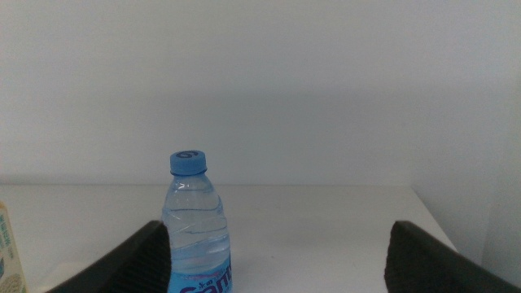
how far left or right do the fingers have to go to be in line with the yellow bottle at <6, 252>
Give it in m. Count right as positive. -0.240
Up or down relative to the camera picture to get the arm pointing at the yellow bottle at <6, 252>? down
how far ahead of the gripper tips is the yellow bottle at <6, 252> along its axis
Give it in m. 0.182
